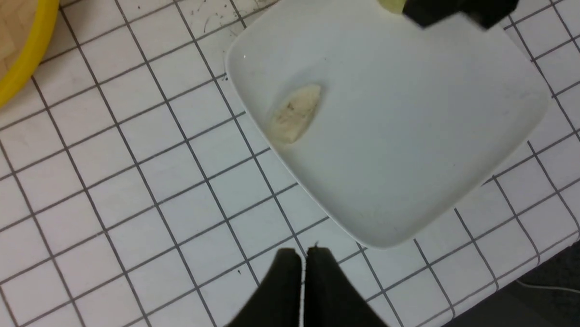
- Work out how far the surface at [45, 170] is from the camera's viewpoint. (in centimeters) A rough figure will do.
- 38 centimeters
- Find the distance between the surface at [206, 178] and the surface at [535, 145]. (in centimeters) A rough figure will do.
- 31 centimeters
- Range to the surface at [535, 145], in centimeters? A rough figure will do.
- 42 centimeters
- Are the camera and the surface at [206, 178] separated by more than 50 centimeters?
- no
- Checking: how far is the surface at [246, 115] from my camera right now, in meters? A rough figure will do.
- 0.40 meters
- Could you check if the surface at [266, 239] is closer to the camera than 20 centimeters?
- no
